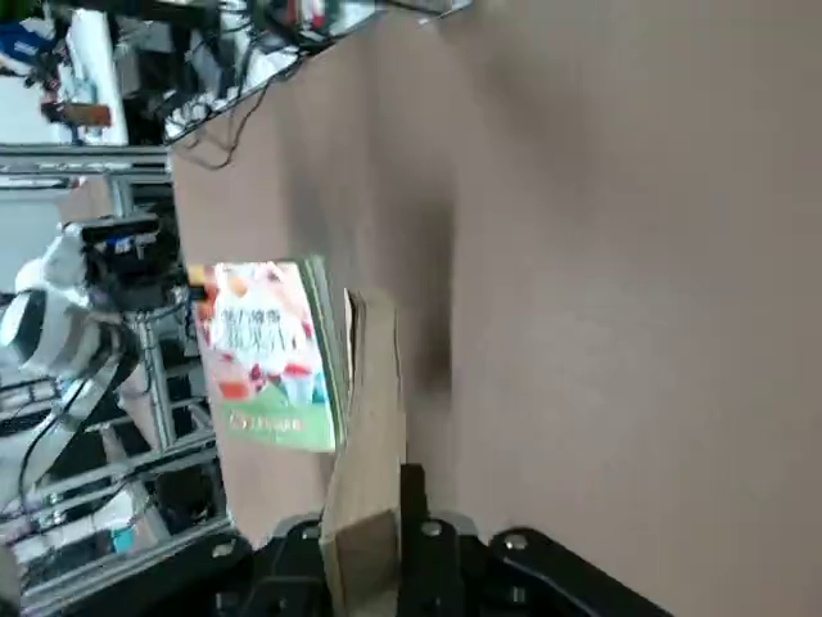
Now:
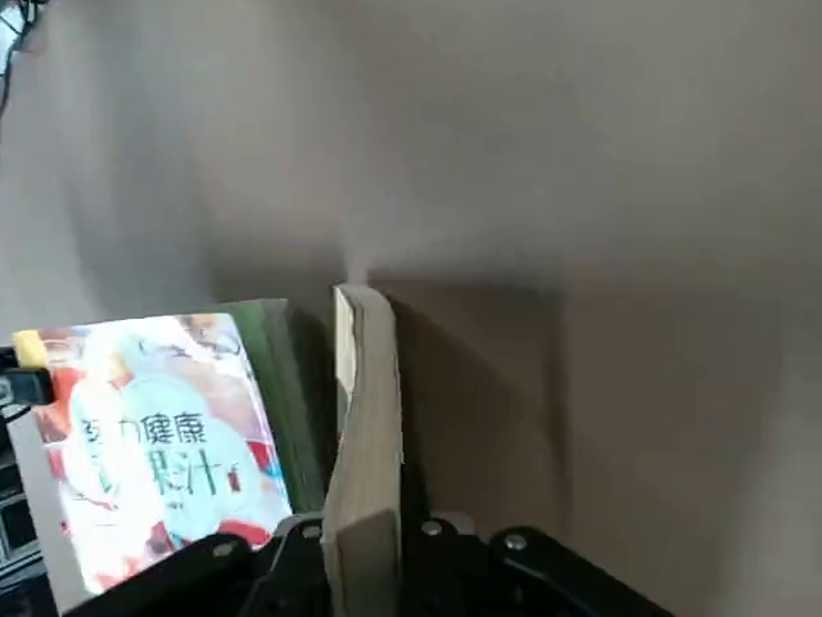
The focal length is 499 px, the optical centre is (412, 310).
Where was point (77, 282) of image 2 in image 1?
[302, 231]
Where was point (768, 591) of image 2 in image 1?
[679, 365]
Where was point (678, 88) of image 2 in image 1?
[657, 166]
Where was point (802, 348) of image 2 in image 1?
[693, 267]
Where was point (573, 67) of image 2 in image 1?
[619, 152]
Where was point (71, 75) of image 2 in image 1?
[325, 104]
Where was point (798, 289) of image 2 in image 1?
[692, 245]
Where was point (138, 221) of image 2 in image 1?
[364, 196]
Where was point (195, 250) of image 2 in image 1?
[407, 215]
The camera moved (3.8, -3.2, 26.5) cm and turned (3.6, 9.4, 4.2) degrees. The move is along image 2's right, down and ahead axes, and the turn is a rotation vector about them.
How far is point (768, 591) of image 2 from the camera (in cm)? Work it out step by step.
In image 1: (679, 365)
Lens distortion: small
Without the rotation = (679, 365) rotated by (-3.6, -9.4, -4.2) degrees = (587, 376)
Parallax in y = 376 - 591 = -215 px
Pixels from centre = 376 - 310 = 66 px
Depth = (focal length * move down - pixels from centre * move ahead) / parallax = (499 * (-3.2) - 66 * 26.5) / (-215) = (-1596.8 - 1749) / (-215) = -3345.8 / (-215) = 15.6 cm
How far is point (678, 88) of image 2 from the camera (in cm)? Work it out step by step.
In image 1: (657, 166)
Lens distortion: small
Without the rotation = (657, 166) rotated by (-3.6, -9.4, -4.2) degrees = (550, 194)
Parallax in x = 550 - 678 = -128 px
Pixels from centre = 550 - 412 = 138 px
Depth = (focal length * move right - pixels from centre * move ahead) / parallax = (499 * 3.8 - 138 * 26.5) / (-128) = (1896.2 - 3657) / (-128) = -1760.8 / (-128) = 13.8 cm
